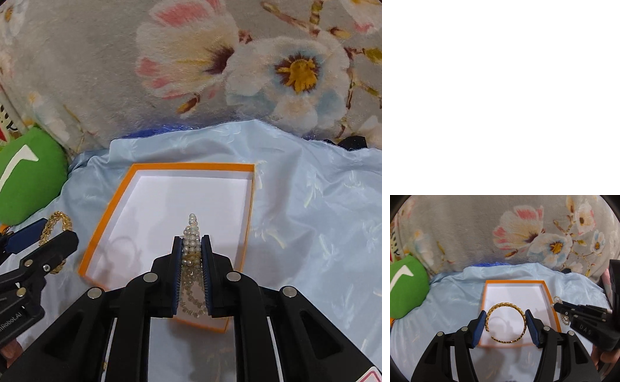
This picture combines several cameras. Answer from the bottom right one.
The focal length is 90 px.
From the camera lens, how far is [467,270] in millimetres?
310

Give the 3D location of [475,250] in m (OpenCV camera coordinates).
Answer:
(-0.113, -0.146, 0.305)

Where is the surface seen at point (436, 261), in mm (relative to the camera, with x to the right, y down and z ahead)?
(-312, -121, 302)

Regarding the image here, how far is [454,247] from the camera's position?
10.74 inches

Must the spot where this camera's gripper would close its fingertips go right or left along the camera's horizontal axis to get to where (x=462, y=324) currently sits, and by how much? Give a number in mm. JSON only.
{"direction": "left", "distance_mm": 119}

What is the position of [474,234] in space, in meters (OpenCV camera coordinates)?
(-0.105, -0.187, 0.251)

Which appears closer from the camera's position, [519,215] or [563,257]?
[519,215]

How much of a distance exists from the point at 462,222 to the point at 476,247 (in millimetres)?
115

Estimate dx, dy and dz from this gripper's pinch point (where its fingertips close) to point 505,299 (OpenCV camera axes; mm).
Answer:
(2, 1, 148)

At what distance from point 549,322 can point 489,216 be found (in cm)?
37.1

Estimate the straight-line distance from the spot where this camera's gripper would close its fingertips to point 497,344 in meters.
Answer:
0.116

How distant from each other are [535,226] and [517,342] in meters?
0.359

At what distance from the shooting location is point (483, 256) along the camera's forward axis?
33.3 centimetres

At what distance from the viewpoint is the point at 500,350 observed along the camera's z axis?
17.3 cm

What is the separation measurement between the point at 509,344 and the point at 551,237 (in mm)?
383

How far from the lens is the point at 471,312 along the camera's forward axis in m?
0.250

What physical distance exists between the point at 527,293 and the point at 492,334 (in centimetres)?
17.6

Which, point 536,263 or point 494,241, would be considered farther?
point 536,263

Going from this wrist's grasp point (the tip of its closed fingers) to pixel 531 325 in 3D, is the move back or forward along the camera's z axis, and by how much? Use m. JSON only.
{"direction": "back", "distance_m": 0.046}

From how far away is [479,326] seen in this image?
7.9 centimetres

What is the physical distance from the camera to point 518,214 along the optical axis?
204mm

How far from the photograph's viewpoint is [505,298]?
0.926 ft

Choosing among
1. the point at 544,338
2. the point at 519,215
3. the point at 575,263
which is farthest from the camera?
the point at 575,263

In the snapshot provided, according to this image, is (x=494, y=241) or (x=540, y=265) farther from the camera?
(x=540, y=265)

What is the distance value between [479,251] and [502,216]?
15.8cm

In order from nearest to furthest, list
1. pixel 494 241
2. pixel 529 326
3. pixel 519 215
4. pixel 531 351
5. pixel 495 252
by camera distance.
pixel 529 326
pixel 531 351
pixel 519 215
pixel 494 241
pixel 495 252

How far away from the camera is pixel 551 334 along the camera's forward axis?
60mm
